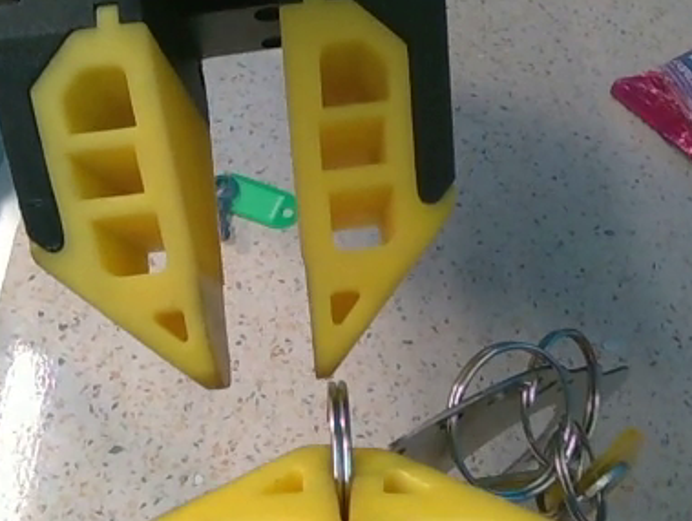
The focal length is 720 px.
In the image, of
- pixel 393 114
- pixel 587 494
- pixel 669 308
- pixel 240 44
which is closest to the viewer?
pixel 393 114

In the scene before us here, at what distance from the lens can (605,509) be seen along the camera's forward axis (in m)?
0.286

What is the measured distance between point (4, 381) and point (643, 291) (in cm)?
29.4

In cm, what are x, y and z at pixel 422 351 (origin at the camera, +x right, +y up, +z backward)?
(3.4, -4.1, -32.4)

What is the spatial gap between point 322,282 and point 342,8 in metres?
0.044

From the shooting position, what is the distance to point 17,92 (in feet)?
0.361

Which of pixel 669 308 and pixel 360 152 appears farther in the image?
pixel 669 308

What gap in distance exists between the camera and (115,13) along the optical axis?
110 millimetres

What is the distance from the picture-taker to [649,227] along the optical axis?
369 mm

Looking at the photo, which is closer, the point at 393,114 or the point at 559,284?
the point at 393,114

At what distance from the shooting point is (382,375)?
31.6cm

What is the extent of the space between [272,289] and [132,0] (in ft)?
0.757

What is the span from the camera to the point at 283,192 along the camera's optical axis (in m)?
0.362

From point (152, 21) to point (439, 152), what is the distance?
0.052 m

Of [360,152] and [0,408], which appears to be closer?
[360,152]

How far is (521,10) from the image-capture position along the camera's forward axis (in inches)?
17.93

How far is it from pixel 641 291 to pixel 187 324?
0.939ft

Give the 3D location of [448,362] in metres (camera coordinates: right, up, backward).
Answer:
(0.045, -0.045, -0.322)

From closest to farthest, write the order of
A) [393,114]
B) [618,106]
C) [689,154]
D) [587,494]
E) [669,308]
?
[393,114] < [587,494] < [669,308] < [689,154] < [618,106]

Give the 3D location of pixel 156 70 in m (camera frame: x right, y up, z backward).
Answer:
(-0.030, 0.030, -0.112)

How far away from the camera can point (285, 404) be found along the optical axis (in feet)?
1.004

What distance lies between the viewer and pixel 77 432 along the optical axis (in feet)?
0.960

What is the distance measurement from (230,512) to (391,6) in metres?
0.077
